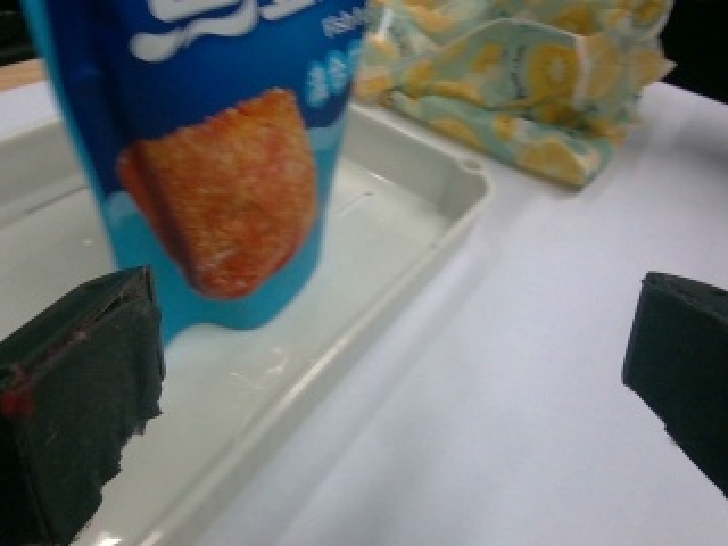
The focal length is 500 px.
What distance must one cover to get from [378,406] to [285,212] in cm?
9.0

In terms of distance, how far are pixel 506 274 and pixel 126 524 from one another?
8.61 inches

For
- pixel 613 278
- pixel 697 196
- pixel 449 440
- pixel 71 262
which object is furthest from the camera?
pixel 697 196

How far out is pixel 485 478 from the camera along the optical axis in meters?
0.195

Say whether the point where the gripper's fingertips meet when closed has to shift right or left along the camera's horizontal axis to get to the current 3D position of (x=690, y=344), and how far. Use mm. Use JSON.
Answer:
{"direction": "right", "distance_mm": 45}

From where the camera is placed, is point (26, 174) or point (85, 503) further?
point (26, 174)

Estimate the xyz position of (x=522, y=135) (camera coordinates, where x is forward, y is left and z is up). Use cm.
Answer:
(35.2, -11.1, 9.7)

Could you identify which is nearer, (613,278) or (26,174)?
(26,174)

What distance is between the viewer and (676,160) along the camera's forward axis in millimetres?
422

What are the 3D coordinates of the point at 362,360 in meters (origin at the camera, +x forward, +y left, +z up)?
(0.225, 0.001, -0.040)

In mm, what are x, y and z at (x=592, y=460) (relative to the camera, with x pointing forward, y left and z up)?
(209, -96, -79)

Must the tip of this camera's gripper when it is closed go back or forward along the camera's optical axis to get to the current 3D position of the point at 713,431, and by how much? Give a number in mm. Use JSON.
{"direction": "back", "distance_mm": 39}

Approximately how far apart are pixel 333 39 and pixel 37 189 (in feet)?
0.612

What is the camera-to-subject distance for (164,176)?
152 millimetres

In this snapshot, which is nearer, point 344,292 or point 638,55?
point 344,292

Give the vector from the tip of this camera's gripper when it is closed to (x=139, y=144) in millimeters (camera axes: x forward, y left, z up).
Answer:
(29, 72, 45)

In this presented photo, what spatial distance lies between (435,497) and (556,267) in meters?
0.165

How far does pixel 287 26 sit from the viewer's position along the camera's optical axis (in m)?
0.162

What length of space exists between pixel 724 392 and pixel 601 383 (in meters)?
0.181

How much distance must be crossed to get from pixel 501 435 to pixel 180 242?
0.496ft

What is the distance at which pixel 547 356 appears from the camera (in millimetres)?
246

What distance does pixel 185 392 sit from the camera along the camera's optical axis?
0.199 meters

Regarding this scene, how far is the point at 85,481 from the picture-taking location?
67 millimetres

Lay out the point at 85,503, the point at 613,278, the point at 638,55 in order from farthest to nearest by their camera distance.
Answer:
1. the point at 638,55
2. the point at 613,278
3. the point at 85,503

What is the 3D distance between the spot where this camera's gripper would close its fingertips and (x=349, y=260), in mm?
158

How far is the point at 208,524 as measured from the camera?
16.5 centimetres

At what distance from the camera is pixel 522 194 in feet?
1.138
